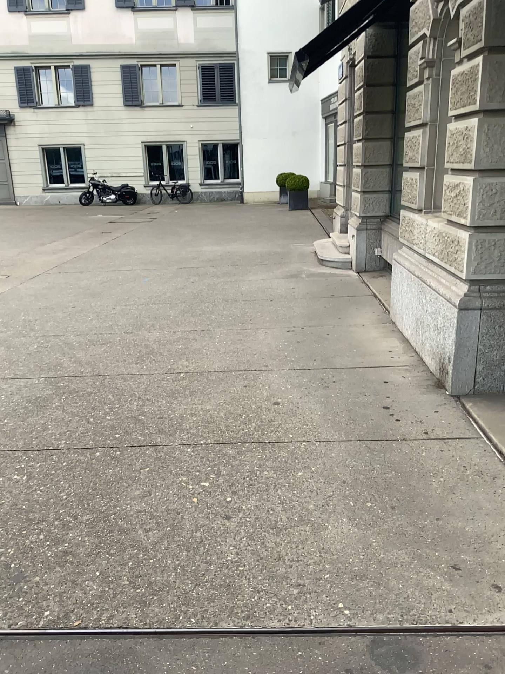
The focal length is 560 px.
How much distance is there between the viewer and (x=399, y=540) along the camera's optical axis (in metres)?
2.29

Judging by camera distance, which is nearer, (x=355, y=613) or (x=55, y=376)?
(x=355, y=613)

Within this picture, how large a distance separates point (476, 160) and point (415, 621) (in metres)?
2.43

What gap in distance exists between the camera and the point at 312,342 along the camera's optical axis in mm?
4879

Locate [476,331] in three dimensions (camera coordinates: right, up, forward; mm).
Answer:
(1363, -13, 3402)

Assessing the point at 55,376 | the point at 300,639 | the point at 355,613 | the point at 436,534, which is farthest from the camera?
the point at 55,376

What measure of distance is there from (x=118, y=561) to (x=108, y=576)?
0.09 m

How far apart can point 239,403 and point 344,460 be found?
3.12 ft

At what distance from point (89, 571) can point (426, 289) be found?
294 cm

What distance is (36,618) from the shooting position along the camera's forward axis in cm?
197

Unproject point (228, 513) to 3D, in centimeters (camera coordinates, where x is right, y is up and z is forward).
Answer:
(-10, -82, 251)

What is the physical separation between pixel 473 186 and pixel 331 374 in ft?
5.27

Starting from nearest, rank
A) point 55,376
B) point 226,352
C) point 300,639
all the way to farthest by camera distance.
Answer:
point 300,639, point 55,376, point 226,352

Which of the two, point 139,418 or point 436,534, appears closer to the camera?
point 436,534

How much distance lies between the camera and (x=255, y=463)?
9.57ft

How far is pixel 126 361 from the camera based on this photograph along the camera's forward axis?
450cm

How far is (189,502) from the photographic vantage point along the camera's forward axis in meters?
2.59

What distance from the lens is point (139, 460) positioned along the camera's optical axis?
2.99 metres

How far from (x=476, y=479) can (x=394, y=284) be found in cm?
230

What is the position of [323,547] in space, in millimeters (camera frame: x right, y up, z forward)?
(291, -878, 2260)

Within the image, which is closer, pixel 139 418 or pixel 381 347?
pixel 139 418

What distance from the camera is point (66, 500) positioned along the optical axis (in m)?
2.66

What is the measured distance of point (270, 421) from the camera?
338cm
